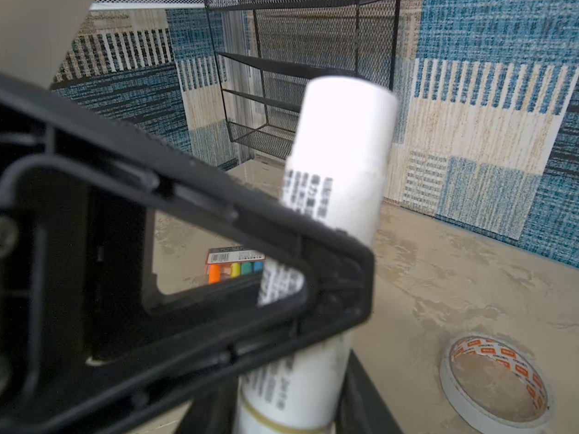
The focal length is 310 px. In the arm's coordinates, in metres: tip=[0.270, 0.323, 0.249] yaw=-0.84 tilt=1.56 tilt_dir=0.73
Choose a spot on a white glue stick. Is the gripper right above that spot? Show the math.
White glue stick: at (336, 162)
Spot straight below the gripper: (283, 370)
Offset right in the image ≈ 0.013 m
Offset up in the image ≈ 0.000 m
Image right, in the arm's axes = (cos(yaw), sin(yaw)) = (cos(-0.84), sin(-0.84)) = (0.667, -0.745)
Image up, in the arm's axes = (-sin(yaw), cos(yaw)) = (0.745, 0.667)
Move = offset right × image right + offset up × image up = 0.013 × (0.667, -0.745) + 0.000 × (0.745, 0.667) = (0.009, -0.010) m
Target = tip + move = (0.270, 0.323) + (0.009, -0.010) = (0.279, 0.313) m
Length of the move = √(0.009² + (-0.010)²) = 0.013 m
Lined up (within 0.02 m)? 0.013 < 0.02, so yes
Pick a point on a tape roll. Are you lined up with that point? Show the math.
Tape roll: at (505, 431)
Spot straight below the gripper: (283, 370)
Offset right in the image ≈ 0.184 m
Offset up in the image ≈ 0.088 m, after correcting for the viewing angle (in raw pixels, the point is below the landing spot)
Image right, in the arm's axes = (cos(yaw), sin(yaw)) = (cos(-0.84), sin(-0.84)) = (0.667, -0.745)
Image up, in the arm's axes = (-sin(yaw), cos(yaw)) = (0.745, 0.667)
Move = offset right × image right + offset up × image up = 0.184 × (0.667, -0.745) + 0.088 × (0.745, 0.667) = (0.188, -0.078) m
Target = tip + move = (0.270, 0.323) + (0.188, -0.078) = (0.458, 0.245) m
Length of the move = √(0.188² + (-0.078)²) = 0.204 m
Lined up (within 0.02 m)? 0.204 ≥ 0.02, so no
